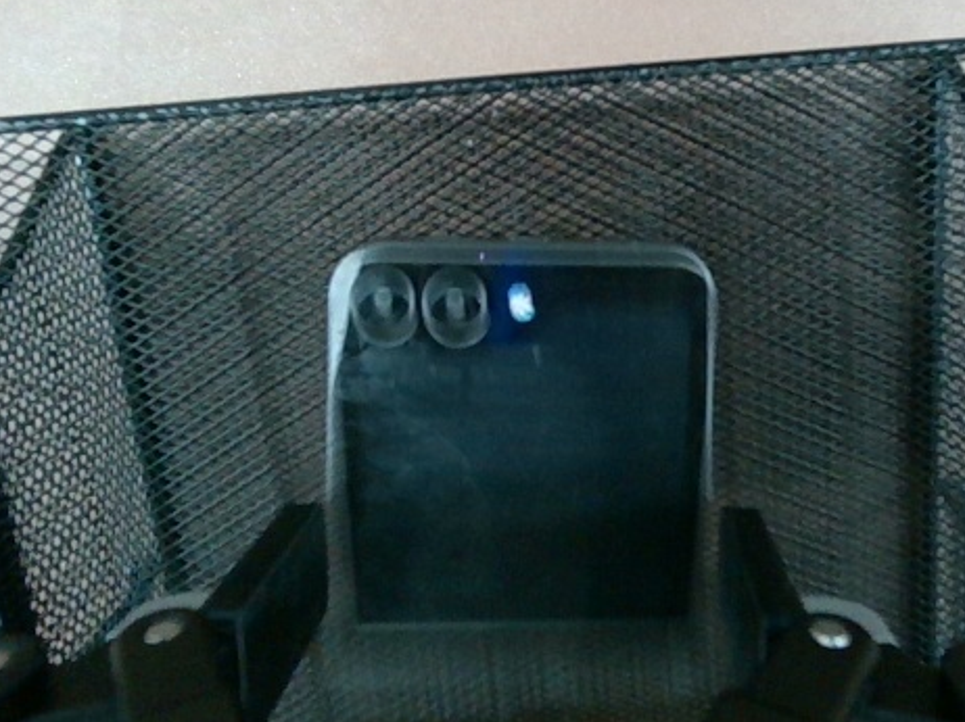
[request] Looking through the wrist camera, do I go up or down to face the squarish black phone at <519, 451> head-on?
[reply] up
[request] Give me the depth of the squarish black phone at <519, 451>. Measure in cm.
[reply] 15.5 centimetres
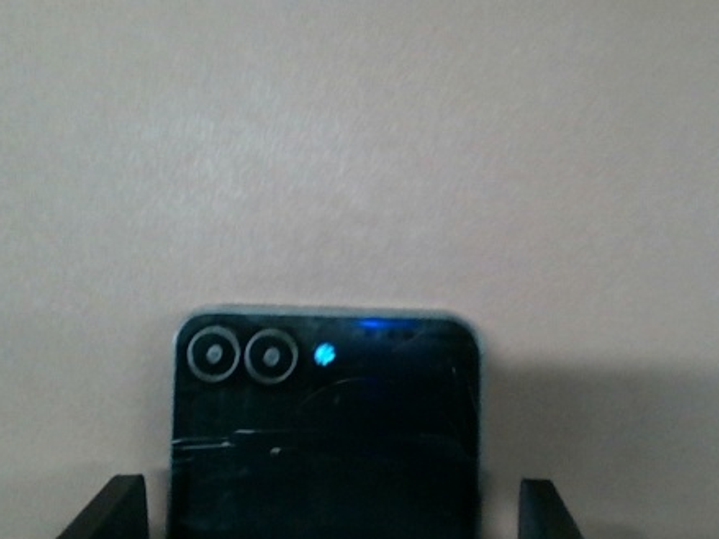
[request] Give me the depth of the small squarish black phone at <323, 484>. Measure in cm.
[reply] 15.1 centimetres
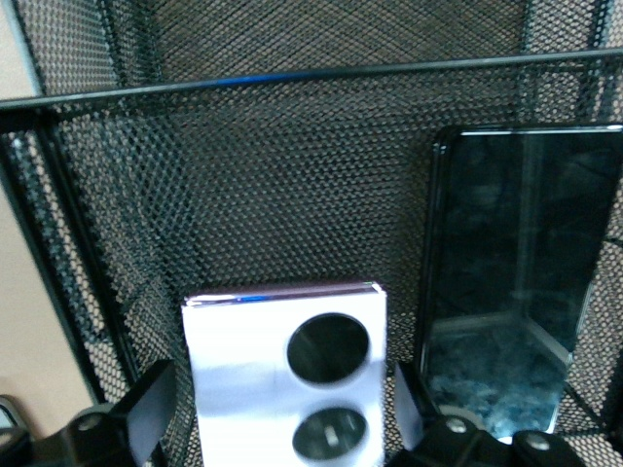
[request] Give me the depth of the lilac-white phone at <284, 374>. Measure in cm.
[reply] 15.5 centimetres
